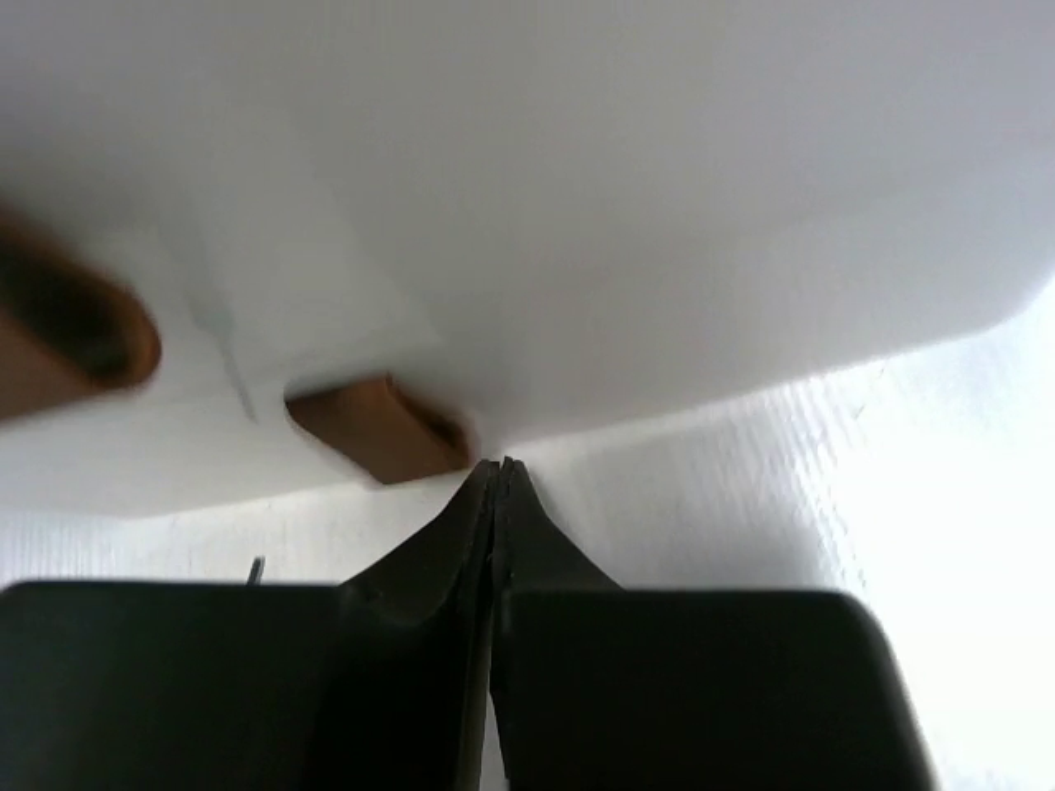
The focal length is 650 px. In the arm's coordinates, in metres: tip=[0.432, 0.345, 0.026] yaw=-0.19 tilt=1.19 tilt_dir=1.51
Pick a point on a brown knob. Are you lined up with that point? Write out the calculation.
Brown knob: pixel (381, 429)
Where the gripper would land if lowered straight down: (500, 477)
Offset right in the picture ≈ -0.008 m
Offset up in the picture ≈ 0.003 m
Picture right, in the arm's axes = (cos(yaw), sin(yaw)) = (cos(-0.19), sin(-0.19)) = (0.982, -0.189)
Picture up, in the arm's axes = (-sin(yaw), cos(yaw)) = (0.189, 0.982)
Move = offset right × picture right + offset up × picture up = -0.008 × (0.982, -0.189) + 0.003 × (0.189, 0.982) = (-0.007, 0.004) m
New position = tip + move = (0.432, 0.345) + (-0.007, 0.004) = (0.425, 0.349) m
Distance to move = √((-0.007)² + 0.004²) = 0.008 m
Lined up (within 0.02 m)? 0.008 < 0.02, so yes
